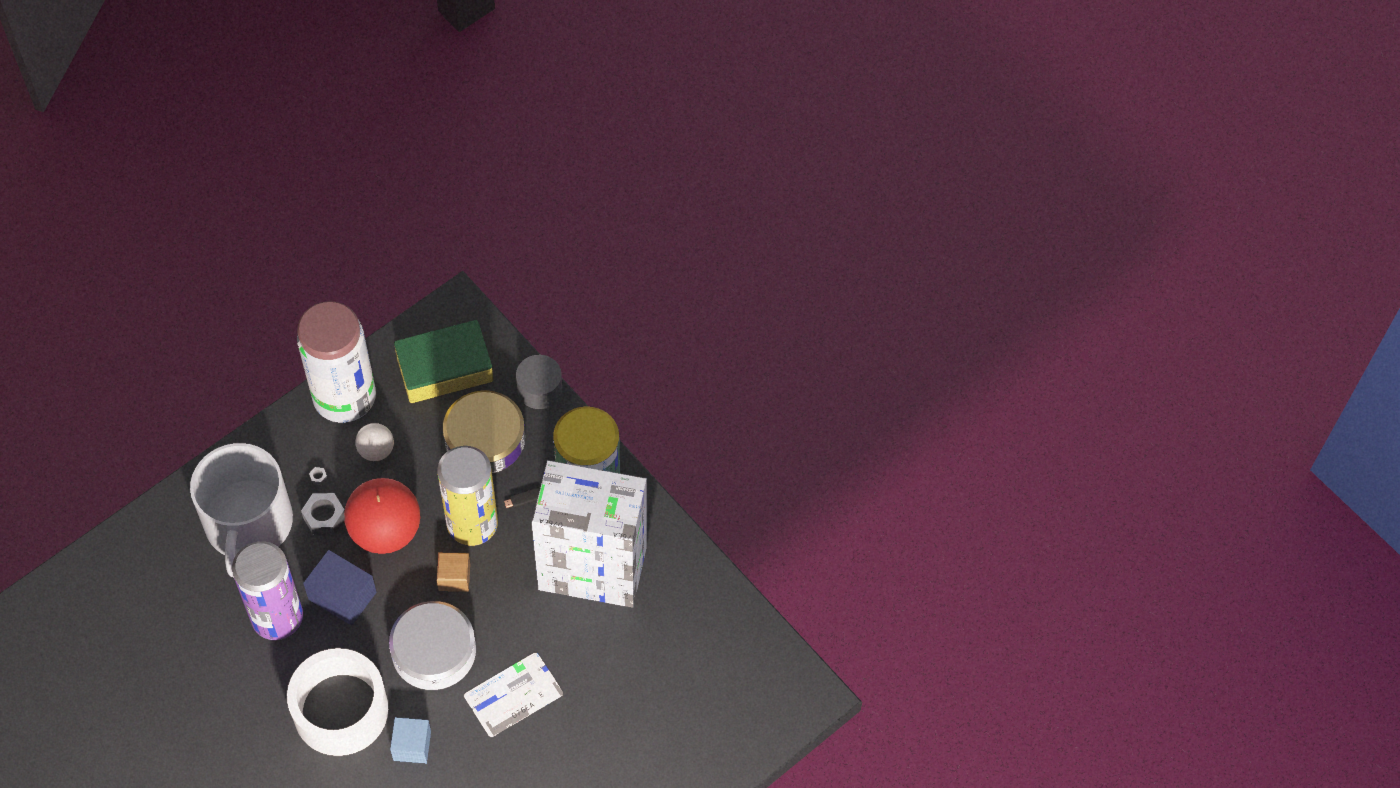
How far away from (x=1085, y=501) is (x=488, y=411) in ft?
4.14

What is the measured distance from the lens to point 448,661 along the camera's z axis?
242.6cm

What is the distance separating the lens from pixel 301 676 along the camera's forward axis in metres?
2.40

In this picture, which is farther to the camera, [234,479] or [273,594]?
[234,479]

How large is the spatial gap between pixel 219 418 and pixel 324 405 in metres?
1.07

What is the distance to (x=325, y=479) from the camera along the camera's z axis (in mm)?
2551

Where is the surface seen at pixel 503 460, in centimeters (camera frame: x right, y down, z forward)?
(-20.5, 6.9, 254.1)

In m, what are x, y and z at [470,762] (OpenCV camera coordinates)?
(-0.227, 0.365, 2.415)

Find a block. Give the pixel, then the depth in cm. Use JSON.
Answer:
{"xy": [410, 740], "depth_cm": 238.9}

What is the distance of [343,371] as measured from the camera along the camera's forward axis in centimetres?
248.4

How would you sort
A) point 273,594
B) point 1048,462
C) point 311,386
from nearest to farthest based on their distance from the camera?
point 273,594, point 311,386, point 1048,462

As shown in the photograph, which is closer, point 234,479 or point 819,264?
point 234,479

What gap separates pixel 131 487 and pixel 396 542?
1162 mm

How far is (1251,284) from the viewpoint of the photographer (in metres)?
3.71

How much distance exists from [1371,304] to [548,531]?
5.880 feet

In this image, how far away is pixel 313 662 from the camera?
7.904ft

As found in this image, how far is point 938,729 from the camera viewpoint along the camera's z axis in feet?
11.06

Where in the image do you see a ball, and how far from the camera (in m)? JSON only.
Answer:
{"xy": [374, 442], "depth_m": 2.534}

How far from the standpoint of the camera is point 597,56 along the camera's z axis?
12.741 feet
